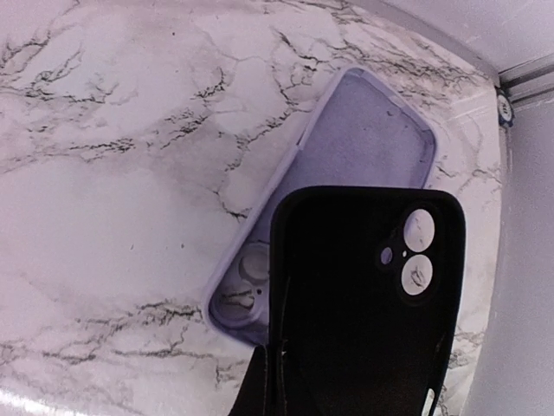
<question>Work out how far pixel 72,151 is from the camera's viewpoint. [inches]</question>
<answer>4.5in</answer>
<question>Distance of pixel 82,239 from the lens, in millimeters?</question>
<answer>115mm</answer>
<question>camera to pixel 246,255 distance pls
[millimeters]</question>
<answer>134mm</answer>
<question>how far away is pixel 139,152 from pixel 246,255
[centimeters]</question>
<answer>6.7cm</answer>
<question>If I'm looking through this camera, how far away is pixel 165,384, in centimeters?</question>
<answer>12.1cm</answer>
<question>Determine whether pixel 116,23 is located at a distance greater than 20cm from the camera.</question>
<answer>no</answer>
